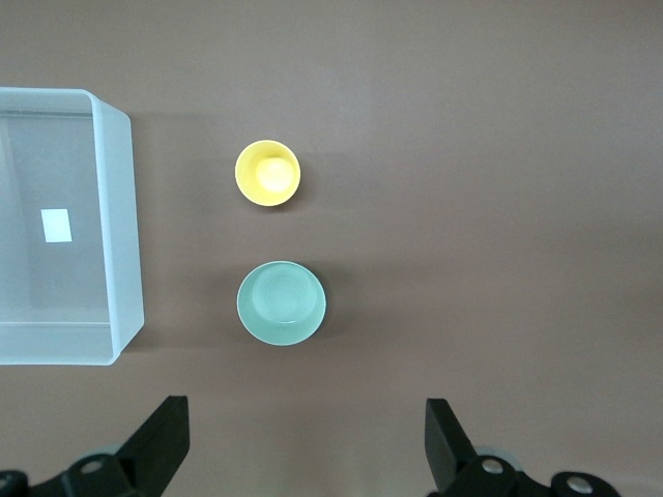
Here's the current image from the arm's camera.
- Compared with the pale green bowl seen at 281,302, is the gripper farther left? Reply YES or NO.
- NO.
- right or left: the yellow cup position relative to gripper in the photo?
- Left.
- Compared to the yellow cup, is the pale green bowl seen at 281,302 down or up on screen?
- Down.
